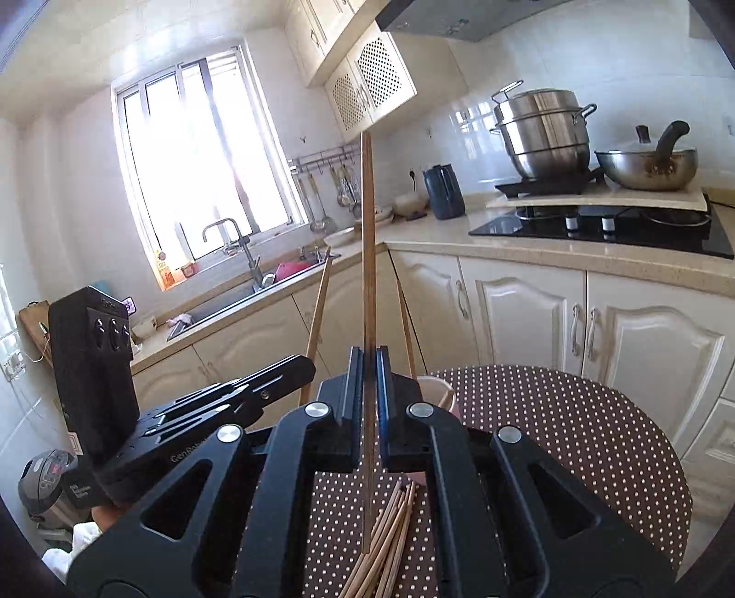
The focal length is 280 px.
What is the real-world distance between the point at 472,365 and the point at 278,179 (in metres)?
1.41

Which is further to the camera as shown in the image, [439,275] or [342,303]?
[342,303]

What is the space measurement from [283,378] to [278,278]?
1.08 m

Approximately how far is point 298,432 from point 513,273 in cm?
68.9

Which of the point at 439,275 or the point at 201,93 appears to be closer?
the point at 439,275

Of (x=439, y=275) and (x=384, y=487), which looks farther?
(x=439, y=275)

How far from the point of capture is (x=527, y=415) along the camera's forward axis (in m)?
0.29

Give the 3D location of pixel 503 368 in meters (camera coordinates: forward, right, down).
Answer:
(0.393, 0.212, 0.131)

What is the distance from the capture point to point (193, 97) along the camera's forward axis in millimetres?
1213

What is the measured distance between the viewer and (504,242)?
25.96 inches

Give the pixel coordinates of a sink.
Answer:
(239,295)

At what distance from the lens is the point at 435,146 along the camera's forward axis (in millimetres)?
1416

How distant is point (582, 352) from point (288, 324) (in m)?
0.95

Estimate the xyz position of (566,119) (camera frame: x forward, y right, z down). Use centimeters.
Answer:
(50.8, 51.7, -43.0)

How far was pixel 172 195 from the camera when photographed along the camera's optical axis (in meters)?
1.28

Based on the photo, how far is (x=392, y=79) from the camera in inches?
38.54

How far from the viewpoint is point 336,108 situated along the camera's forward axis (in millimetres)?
1464

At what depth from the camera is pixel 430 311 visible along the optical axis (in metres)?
1.09
